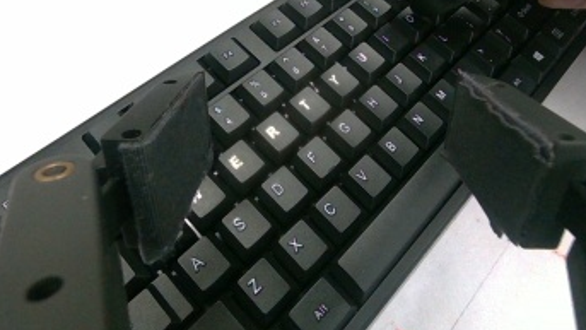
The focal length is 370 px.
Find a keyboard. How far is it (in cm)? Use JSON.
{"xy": [332, 194], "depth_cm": 14.1}
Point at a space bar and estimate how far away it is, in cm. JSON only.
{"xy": [368, 260], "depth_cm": 13.3}
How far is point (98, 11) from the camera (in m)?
0.188
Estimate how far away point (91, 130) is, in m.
0.139
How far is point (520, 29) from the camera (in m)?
0.192
